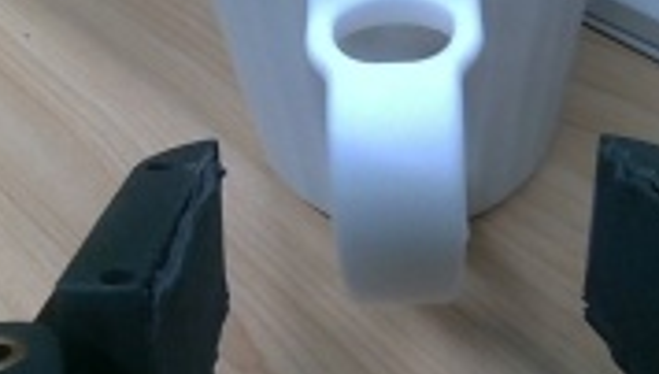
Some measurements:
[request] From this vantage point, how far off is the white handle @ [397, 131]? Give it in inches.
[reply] 4.5
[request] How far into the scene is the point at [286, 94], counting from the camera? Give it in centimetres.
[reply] 16.1
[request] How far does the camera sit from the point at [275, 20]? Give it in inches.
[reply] 5.5
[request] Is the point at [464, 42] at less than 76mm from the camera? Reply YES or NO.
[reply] NO
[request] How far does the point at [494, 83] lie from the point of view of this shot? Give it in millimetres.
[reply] 152
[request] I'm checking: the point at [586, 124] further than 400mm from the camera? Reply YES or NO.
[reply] NO
